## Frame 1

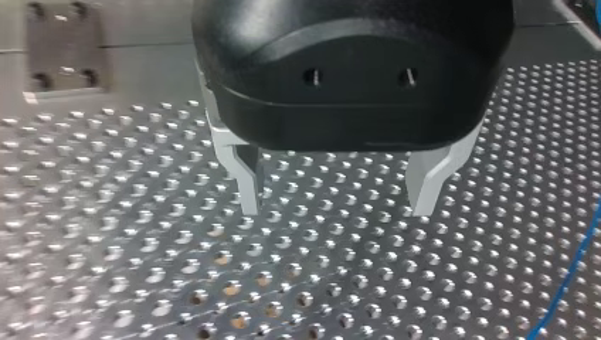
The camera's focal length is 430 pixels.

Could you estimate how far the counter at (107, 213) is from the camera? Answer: 26.6 centimetres
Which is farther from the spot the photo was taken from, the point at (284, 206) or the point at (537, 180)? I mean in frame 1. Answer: The point at (537, 180)
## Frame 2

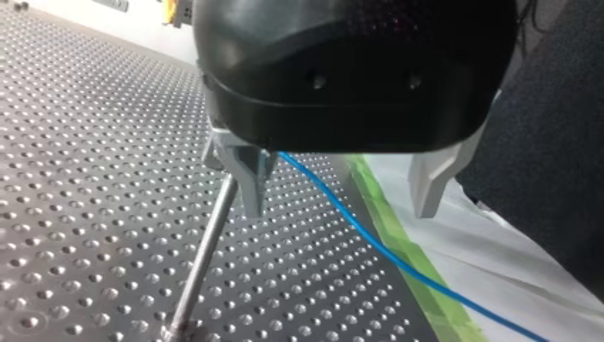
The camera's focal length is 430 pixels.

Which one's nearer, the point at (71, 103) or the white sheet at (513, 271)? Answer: The point at (71, 103)
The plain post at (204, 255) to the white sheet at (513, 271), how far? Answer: 44.2 centimetres
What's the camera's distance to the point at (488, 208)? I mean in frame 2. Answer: 81.5 centimetres
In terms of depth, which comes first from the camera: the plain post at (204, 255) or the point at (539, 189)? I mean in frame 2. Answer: The plain post at (204, 255)
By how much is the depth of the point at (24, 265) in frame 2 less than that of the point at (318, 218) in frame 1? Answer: 6.3 centimetres
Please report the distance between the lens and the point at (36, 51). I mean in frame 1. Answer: 32.0 centimetres
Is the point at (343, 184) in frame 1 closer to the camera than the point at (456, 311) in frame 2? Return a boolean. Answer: True
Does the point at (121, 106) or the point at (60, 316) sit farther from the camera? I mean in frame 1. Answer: The point at (121, 106)
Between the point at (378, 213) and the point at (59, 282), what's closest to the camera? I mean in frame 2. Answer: The point at (59, 282)
